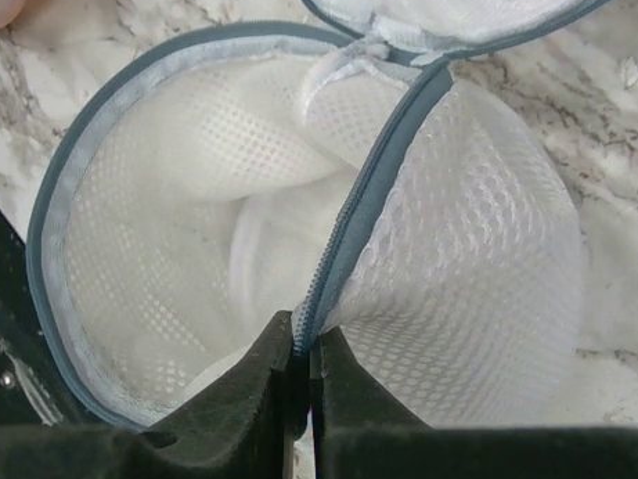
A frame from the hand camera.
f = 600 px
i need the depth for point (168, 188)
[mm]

212mm

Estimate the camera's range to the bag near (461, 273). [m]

0.14m

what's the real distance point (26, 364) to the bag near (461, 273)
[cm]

35cm

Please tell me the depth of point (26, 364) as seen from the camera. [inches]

15in

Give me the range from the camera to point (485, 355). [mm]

149mm

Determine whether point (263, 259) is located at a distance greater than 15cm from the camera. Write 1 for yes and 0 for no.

1

